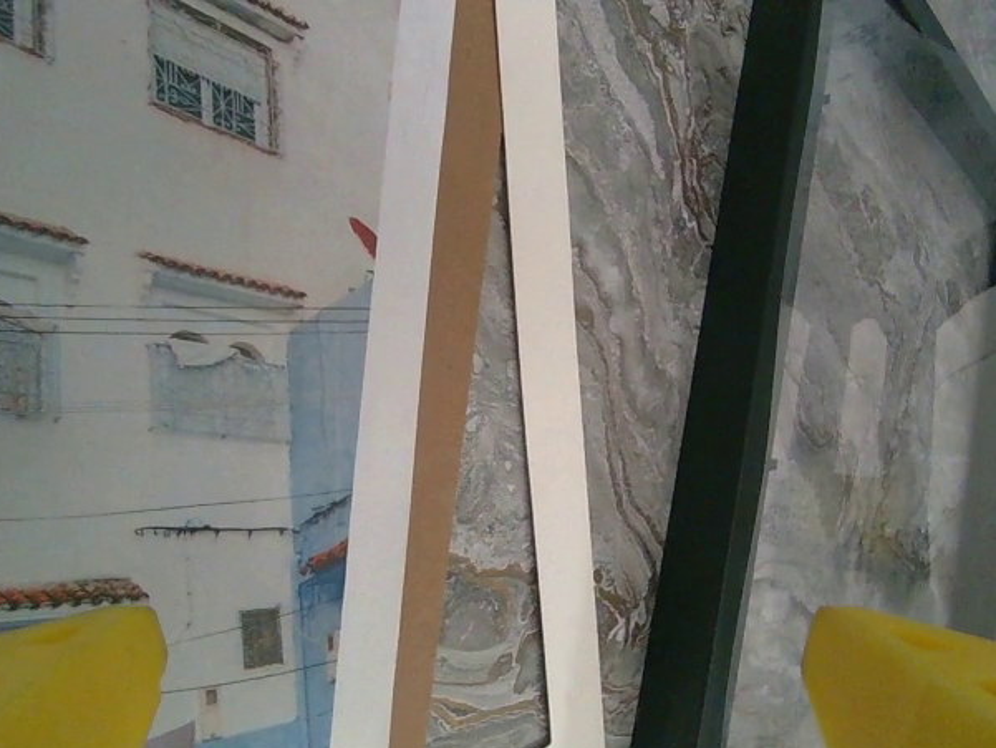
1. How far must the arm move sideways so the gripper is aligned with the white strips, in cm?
Left: 2 centimeters
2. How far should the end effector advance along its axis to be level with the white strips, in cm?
8 centimeters
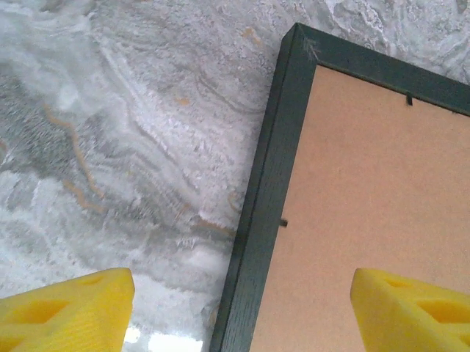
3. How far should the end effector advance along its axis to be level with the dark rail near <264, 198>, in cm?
8 centimeters
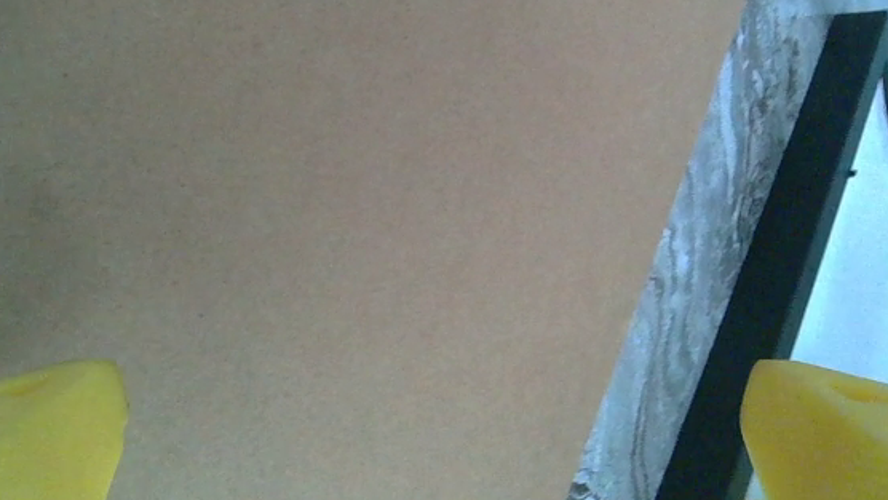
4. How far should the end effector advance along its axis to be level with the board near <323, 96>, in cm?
6 centimeters
